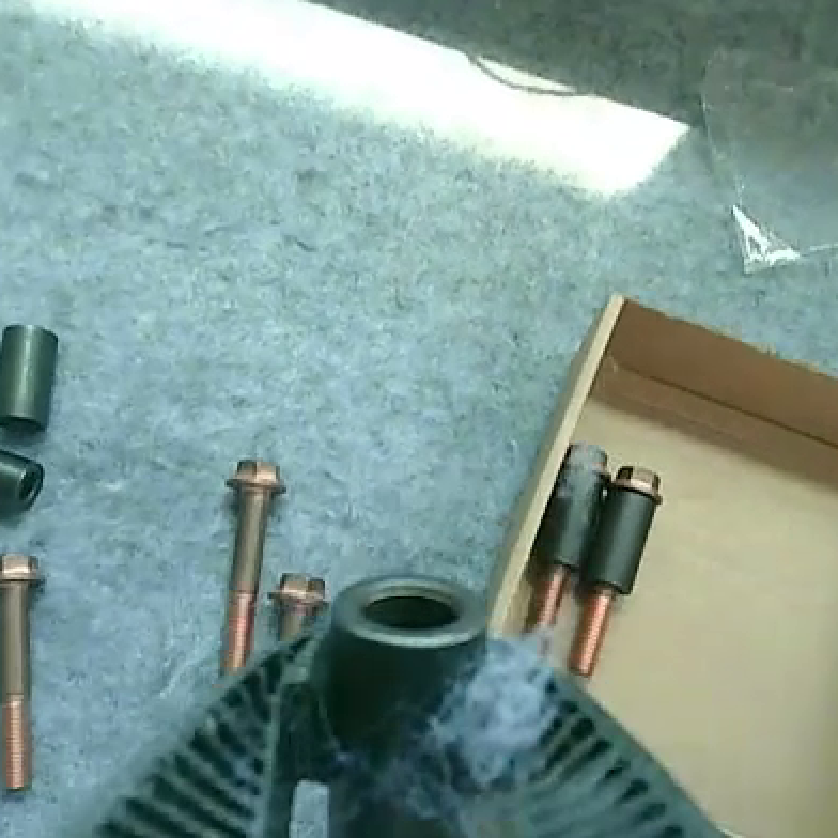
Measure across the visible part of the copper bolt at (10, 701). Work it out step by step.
Actual size: about 7.3 cm
Opposite edges: (10, 554), (10, 789)
Apparent size = 789 - 554 = 235 px
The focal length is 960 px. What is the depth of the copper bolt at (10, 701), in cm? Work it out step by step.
Depth = focal length * actual size / apparent size = 960 * 7.3 / 235 = 29.8 cm
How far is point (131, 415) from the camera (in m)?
0.343
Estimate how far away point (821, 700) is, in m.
0.340
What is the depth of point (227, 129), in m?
0.378
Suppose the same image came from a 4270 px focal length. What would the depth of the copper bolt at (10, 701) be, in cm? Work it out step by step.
Depth = focal length * actual size / apparent size = 4270 * 7.3 / 235 = 132.6 cm
